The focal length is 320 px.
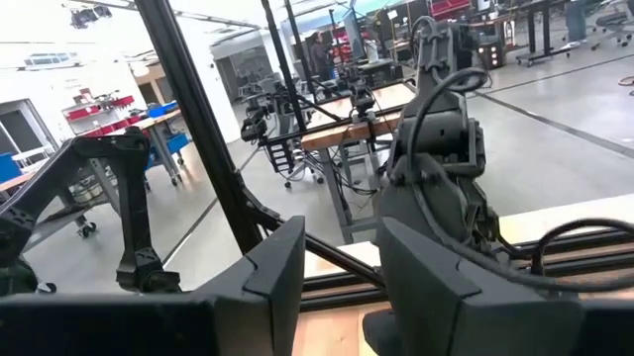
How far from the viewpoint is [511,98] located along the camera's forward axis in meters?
4.030

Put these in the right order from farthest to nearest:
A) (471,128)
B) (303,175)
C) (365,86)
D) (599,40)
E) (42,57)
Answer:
(599,40) → (42,57) → (303,175) → (365,86) → (471,128)

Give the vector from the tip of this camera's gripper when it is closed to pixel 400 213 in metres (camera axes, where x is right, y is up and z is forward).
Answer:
(0.054, -0.010, 0.136)

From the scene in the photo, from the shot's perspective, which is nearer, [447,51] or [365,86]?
[447,51]

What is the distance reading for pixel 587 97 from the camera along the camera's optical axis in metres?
3.347

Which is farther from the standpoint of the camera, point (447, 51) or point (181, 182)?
point (181, 182)

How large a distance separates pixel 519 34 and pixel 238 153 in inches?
198.42

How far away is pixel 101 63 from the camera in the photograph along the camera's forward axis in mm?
4919

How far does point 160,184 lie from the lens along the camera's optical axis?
16.557 ft

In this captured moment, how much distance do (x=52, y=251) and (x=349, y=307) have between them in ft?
15.073

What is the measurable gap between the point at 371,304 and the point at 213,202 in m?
3.385

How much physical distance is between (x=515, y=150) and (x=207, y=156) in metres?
2.998

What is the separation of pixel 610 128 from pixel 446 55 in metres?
3.234

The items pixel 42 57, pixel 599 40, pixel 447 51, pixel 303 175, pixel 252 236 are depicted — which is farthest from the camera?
pixel 599 40

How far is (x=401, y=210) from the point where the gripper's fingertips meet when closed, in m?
0.148

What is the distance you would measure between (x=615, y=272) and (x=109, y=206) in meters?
5.618

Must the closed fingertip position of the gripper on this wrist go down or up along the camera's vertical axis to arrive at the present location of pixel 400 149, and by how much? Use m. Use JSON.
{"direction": "up", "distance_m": 0.044}

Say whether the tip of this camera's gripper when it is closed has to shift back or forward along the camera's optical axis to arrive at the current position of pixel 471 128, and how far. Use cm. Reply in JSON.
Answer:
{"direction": "forward", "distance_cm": 18.2}

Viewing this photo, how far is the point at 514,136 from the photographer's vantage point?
3048 mm

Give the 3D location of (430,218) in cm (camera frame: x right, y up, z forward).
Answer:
(8.3, -3.1, 23.2)

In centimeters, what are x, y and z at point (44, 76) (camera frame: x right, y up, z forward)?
(-383.9, 140.4, 451.6)

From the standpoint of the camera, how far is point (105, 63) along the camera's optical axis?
4954 millimetres

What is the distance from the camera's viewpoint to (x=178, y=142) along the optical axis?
16.520 ft

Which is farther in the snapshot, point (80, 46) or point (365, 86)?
point (80, 46)

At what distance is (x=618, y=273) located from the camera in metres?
0.482

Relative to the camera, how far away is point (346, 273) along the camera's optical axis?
0.628 meters

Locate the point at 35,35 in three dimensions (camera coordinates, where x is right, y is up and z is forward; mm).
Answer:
(-3865, 1942, 4410)
